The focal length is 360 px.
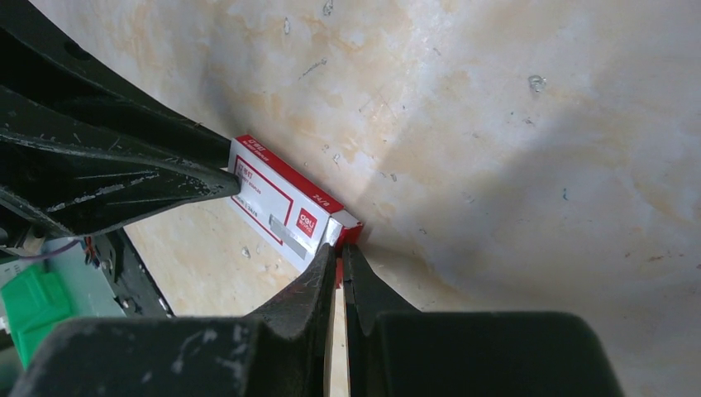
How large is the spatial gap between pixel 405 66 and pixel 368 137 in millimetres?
29

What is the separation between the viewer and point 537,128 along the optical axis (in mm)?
97

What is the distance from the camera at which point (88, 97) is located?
0.488 feet

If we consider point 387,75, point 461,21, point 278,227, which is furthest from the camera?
point 278,227

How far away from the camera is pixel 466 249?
0.393 feet

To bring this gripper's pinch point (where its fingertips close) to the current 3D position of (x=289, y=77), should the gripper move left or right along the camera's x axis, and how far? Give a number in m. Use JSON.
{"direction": "left", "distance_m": 0.022}

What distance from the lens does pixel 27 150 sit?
141 mm

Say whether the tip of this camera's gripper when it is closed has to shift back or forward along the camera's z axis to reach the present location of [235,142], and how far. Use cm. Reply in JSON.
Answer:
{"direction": "forward", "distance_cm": 2.5}

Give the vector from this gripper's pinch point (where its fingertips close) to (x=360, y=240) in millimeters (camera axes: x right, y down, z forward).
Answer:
(8, -4, 2)

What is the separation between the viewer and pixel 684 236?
0.271 ft

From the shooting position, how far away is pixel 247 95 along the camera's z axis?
0.17m

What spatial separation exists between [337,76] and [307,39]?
21 millimetres

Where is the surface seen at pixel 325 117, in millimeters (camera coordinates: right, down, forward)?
(-10, -34, 146)

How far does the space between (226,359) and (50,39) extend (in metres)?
0.17

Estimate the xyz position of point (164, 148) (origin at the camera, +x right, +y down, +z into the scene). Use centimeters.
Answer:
(-8.1, -2.3, 15.5)

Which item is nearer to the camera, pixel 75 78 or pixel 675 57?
pixel 675 57

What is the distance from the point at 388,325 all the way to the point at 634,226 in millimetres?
87

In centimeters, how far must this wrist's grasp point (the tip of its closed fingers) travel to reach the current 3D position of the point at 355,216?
1.5

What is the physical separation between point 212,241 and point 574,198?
0.704ft

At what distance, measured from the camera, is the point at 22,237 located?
156mm

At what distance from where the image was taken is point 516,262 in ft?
0.36

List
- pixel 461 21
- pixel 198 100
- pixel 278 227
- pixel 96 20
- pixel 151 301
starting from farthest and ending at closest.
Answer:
pixel 151 301 > pixel 96 20 > pixel 198 100 > pixel 278 227 > pixel 461 21

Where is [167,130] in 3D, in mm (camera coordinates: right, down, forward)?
(-85, -33, 164)

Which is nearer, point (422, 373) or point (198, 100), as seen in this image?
point (422, 373)

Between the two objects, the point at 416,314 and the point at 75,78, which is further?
the point at 75,78

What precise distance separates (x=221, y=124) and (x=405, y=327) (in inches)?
7.45

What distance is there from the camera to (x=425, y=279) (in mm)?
134
